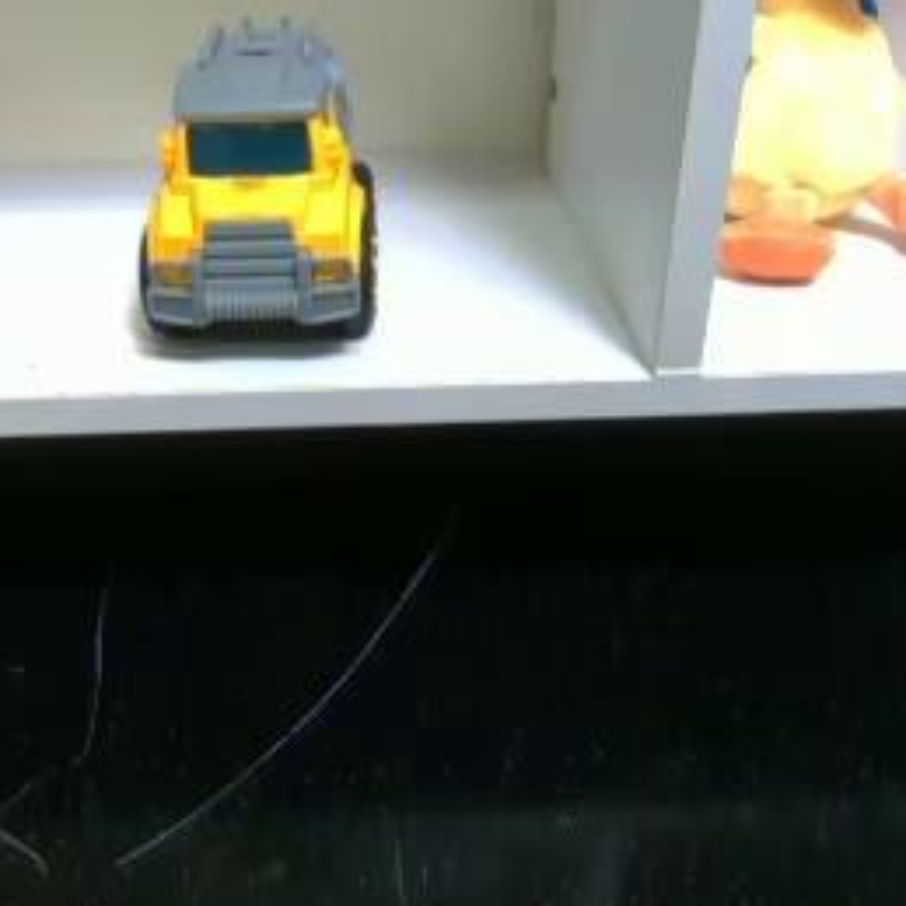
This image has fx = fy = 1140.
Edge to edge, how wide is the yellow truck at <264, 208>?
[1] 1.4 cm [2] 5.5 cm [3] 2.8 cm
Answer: [2]
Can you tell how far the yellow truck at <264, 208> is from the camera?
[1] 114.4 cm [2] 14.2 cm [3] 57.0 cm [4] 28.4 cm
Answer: [4]
